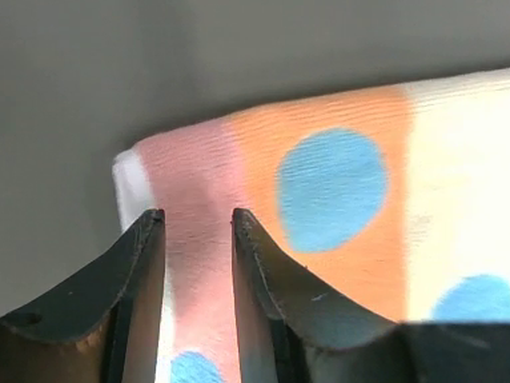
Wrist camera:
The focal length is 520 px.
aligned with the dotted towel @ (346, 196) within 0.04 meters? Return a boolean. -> false
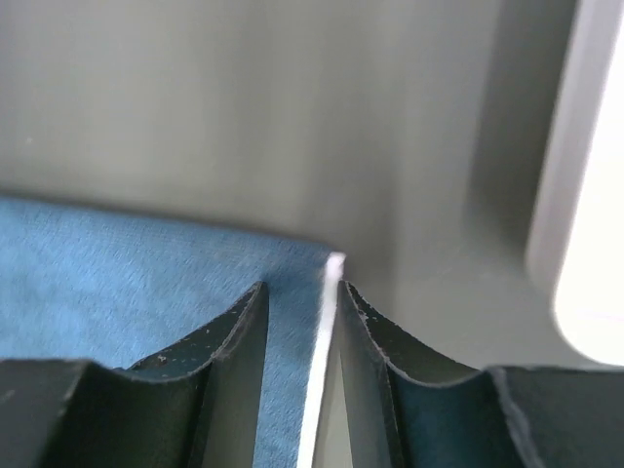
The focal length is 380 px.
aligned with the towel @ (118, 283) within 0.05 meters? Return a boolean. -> false
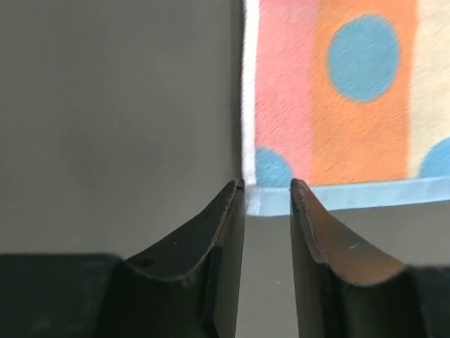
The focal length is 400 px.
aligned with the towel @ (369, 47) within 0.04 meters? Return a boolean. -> false
